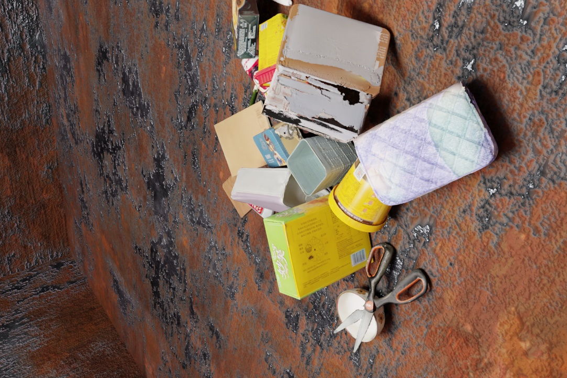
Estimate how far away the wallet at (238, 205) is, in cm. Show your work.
Endpoints: (227, 178), (245, 215)
True span ≈ 11.4 cm
Apparent span = √((245 − 227)² + (215 − 178)²) = 41 px
Focal length ≈ 480 px
Depth = focal length × true span / apparent span = 480 × 11.4 / 41 = 133.5 cm
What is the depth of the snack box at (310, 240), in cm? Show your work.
Endpoints: (273, 269), (368, 233)
True span ≈ 20.1 cm
Apparent span = √((368 − 273)² + (269 − 233)²) = 102 px
Depth = focal length × true span / apparent span = 480 × 20.1 / 102 = 94.6 cm
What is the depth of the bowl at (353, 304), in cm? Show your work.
Endpoints: (362, 288), (362, 342)
True span ≈ 11.4 cm
Apparent span = 342 − 288 = 54 px
Depth = focal length × true span / apparent span = 480 × 11.4 / 54 = 101.3 cm
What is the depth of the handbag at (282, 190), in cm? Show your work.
Endpoints: (237, 171), (323, 195)
True span ≈ 19.9 cm
Apparent span = √((323 − 237)² + (195 − 171)²) = 89 px
Depth = focal length × true span / apparent span = 480 × 19.9 / 89 = 107.3 cm
